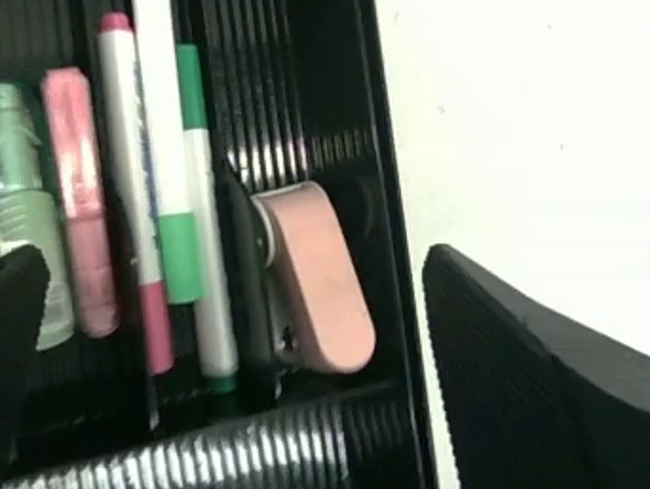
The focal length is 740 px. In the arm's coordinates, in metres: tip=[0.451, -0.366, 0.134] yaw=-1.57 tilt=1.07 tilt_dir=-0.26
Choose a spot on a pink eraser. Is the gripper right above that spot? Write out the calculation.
Pink eraser: pixel (324, 280)
Spot straight below the gripper: (108, 305)
Gap right in the image ≈ 0.067 m
Gap up in the image ≈ 0.008 m
Image right, in the arm's axes = (cos(yaw), sin(yaw)) = (cos(-1.57), sin(-1.57)) = (0.001, -1.000)
Image up, in the arm's axes = (-sin(yaw), cos(yaw)) = (1.000, 0.001)
Move = gap right * image right + gap up * image up = 0.067 * (0.001, -1.000) + 0.008 * (1.000, 0.001) = (0.008, -0.067) m
Target = tip + move = (0.451, -0.366) + (0.008, -0.067) = (0.459, -0.433) m
Distance to move = sqrt(0.008^2 + (-0.067)^2) = 0.067 m
Lined up (within 0.02 m)? 0.067 >= 0.02, so no
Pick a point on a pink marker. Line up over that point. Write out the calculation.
Pink marker: pixel (78, 223)
Spot straight below the gripper: (108, 305)
Gap right in the image ≈ -0.011 m
Gap up in the image ≈ 0.025 m
Image right, in the arm's axes = (cos(yaw), sin(yaw)) = (cos(-1.57), sin(-1.57)) = (0.001, -1.000)
Image up, in the arm's axes = (-sin(yaw), cos(yaw)) = (1.000, 0.001)
Move = gap right * image right + gap up * image up = -0.011 * (0.001, -1.000) + 0.025 * (1.000, 0.001) = (0.025, 0.011) m
Target = tip + move = (0.451, -0.366) + (0.025, 0.011) = (0.476, -0.355) m
Distance to move = sqrt(0.025^2 + 0.011^2) = 0.027 m
Lined up already (within 0.02 m)? 0.027 >= 0.02, so no
